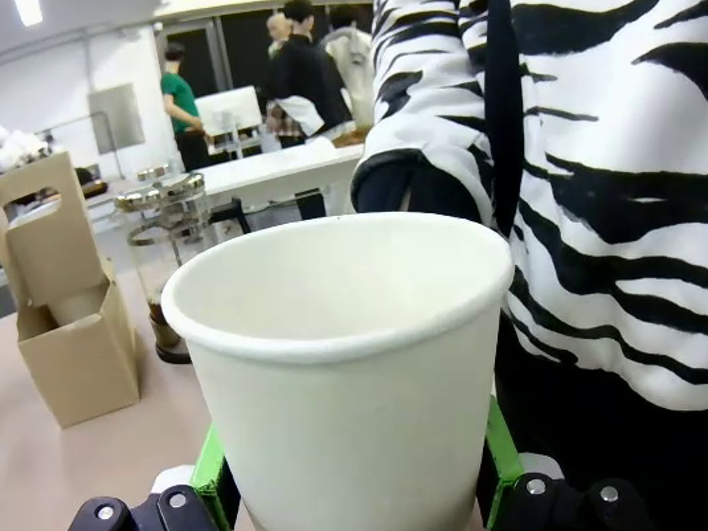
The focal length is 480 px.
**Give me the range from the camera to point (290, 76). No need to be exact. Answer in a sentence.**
Its depth is about 2.7 m.

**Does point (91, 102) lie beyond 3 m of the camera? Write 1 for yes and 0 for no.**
1

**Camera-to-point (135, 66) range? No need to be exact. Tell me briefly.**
About 5.5 m.

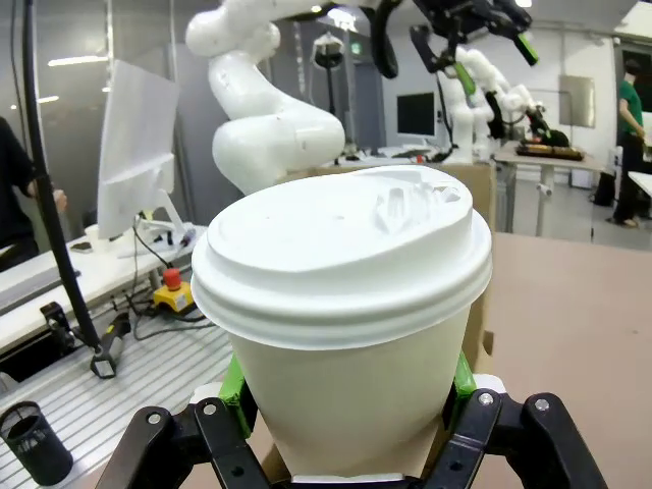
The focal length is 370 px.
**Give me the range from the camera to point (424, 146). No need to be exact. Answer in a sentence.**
Its depth is about 2.9 m.

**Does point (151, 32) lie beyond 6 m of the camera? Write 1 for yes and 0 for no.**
0

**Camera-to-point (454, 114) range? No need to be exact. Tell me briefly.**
About 1.8 m.

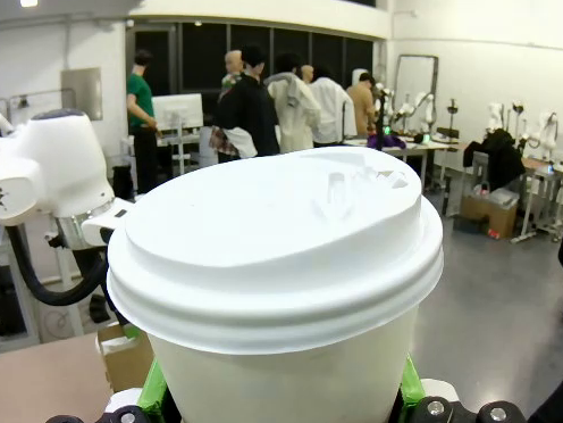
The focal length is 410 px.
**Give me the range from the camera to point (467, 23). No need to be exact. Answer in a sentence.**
Its depth is about 5.5 m.

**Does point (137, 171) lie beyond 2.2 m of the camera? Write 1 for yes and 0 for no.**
1

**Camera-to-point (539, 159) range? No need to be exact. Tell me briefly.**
About 4.2 m.

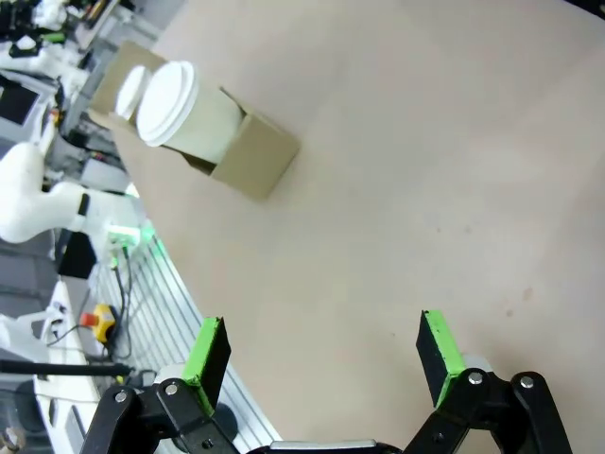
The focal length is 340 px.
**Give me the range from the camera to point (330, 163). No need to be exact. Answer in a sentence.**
Its depth is about 0.4 m.

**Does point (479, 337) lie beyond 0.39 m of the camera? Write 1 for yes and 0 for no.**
0

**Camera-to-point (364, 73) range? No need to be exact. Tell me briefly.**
About 0.4 m.

